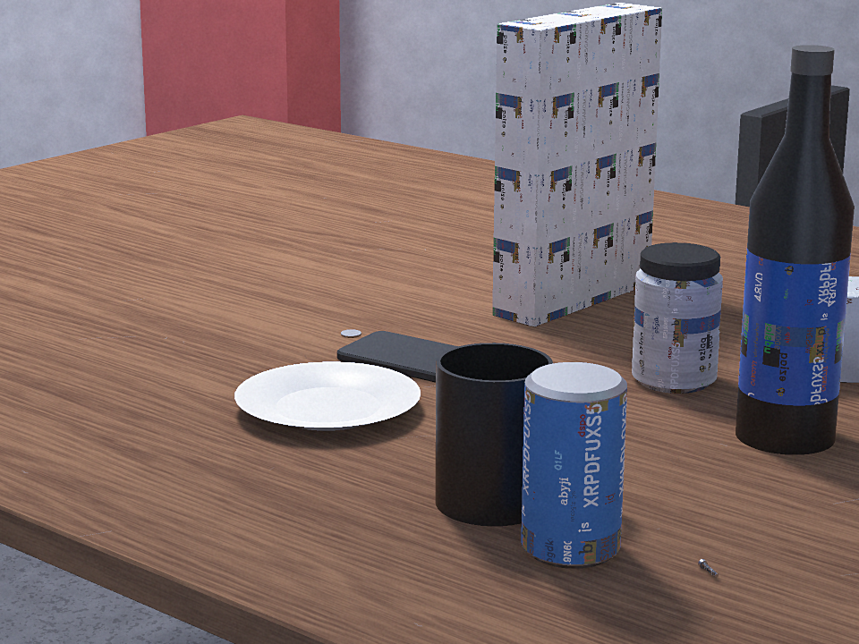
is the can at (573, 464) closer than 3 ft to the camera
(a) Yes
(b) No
b
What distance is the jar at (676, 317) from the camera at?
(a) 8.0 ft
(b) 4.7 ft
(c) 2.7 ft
b
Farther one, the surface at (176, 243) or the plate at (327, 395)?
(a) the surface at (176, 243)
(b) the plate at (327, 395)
a
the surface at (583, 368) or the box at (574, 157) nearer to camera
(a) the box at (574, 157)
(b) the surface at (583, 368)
b
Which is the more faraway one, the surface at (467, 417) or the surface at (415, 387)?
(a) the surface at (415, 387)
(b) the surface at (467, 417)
a
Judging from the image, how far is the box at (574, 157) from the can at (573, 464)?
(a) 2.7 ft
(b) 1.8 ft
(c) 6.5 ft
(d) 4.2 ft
b
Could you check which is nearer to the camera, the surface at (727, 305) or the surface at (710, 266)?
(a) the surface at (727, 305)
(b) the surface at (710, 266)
b
